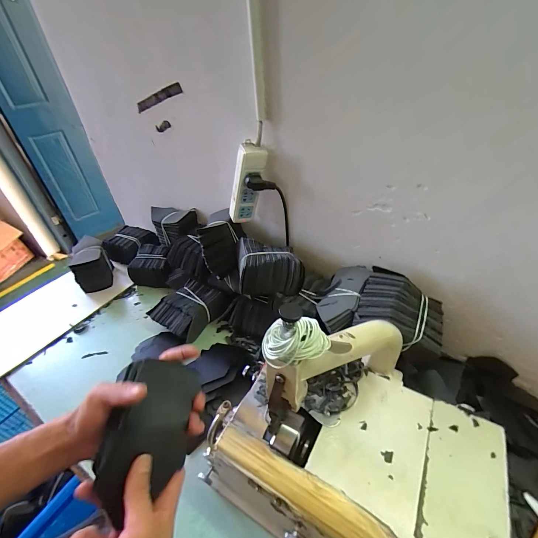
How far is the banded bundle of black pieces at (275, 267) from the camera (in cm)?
60.9
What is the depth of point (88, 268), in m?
0.78
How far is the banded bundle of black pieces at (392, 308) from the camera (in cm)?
48.8
